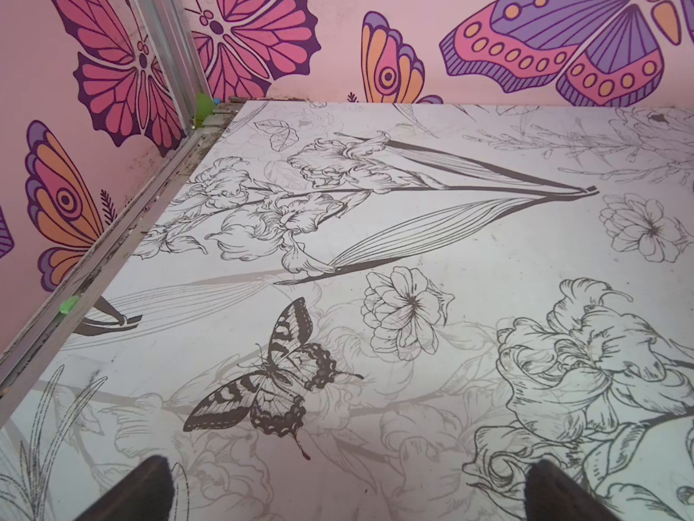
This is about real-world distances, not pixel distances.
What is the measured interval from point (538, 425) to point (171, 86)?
47.9cm

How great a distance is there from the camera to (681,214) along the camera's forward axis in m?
0.26

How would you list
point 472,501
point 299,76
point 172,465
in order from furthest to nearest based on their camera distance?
point 299,76, point 172,465, point 472,501

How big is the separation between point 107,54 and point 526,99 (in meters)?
0.42

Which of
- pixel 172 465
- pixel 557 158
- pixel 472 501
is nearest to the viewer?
pixel 472 501

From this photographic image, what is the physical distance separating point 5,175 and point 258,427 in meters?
0.27

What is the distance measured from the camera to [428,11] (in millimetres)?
360

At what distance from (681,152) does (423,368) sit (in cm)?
30.2

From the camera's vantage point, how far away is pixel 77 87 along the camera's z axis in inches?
12.90

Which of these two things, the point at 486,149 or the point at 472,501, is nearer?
the point at 472,501

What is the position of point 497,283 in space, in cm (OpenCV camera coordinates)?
(9.8, 1.4, 23.3)

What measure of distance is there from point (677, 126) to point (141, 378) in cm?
47.8

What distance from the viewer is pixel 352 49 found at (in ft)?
1.29

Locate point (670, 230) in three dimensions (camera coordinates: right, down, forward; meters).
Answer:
(0.226, -0.019, 0.251)

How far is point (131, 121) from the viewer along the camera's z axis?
0.39m

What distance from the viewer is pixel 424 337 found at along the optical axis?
0.21 m

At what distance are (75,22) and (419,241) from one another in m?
0.35

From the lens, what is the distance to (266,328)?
0.738 ft

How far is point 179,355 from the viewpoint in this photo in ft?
0.71

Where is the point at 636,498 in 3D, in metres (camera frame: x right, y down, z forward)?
(0.125, 0.096, 0.151)

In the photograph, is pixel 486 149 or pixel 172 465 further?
pixel 486 149

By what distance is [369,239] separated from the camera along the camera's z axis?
10.62 inches

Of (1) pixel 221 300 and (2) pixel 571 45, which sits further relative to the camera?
(2) pixel 571 45
